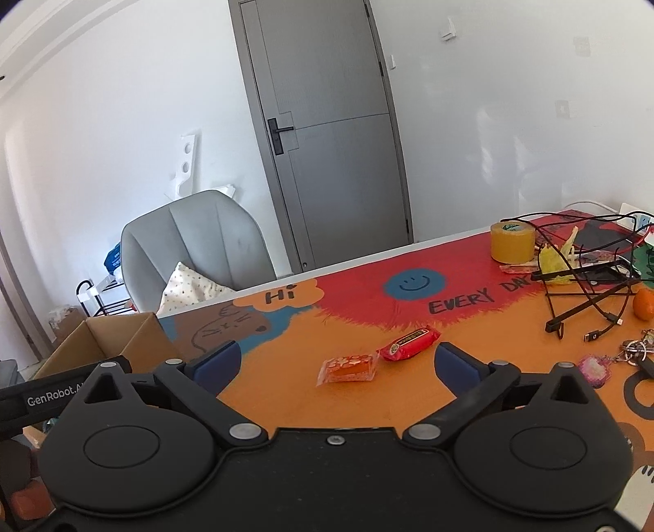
Prompt: farther from camera: the point at 376,351 than the point at 307,262? Answer yes or no.
Response: No

Prompt: Which is more close to camera, the point at 580,165 or the point at 134,119? Answer in a sentence.
Response: I'd say the point at 580,165.

Prompt: What is the distance between the camera and the point at 434,48 (metres)? Answer in a sentence.
Response: The depth is 1.02 m.

Prompt: From where the camera sits, does the point at 283,45 lie nearer than the point at 409,228? Answer yes or no.
Response: Yes

